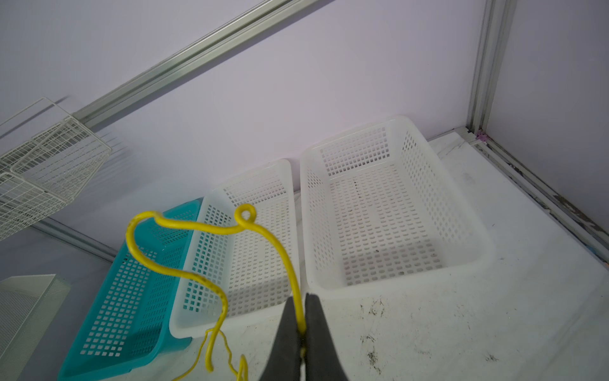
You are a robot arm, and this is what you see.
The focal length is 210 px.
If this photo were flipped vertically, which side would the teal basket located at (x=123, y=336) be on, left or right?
left
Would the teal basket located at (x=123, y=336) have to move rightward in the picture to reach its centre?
yes
